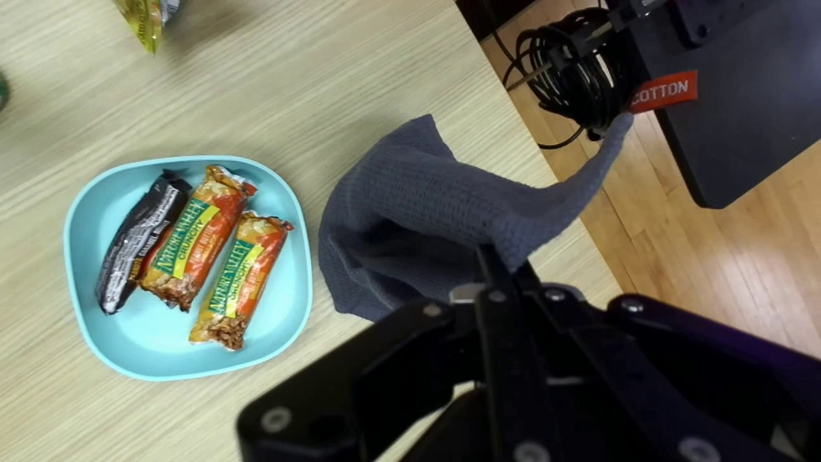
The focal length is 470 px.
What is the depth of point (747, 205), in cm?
150.7
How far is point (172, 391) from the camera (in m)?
0.427
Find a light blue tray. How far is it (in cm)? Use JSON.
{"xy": [154, 344], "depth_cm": 41.3}
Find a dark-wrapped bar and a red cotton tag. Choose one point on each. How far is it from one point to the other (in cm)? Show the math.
Dark-wrapped bar: pixel (140, 243), depth ~ 38.3 cm
Red cotton tag: pixel (664, 92), depth ~ 42.0 cm
Gap across the image ~ 46.8 cm
Depth gap = 42.0 - 38.3 = 3.7 cm
Total distance = sqrt(gap across the image**2 + depth gap**2) = sqrt(46.8**2 + 3.7**2) = 46.9 cm
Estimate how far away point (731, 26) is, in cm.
43.3
